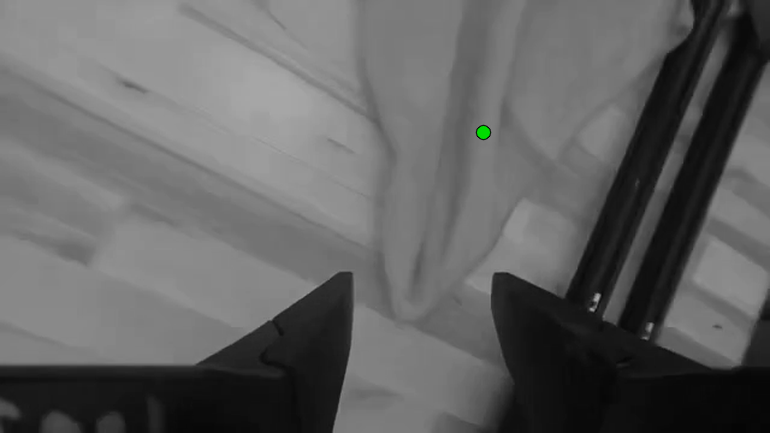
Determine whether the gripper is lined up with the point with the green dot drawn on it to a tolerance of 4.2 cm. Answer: No.
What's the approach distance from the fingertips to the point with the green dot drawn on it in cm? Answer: Approx. 17.6 cm.
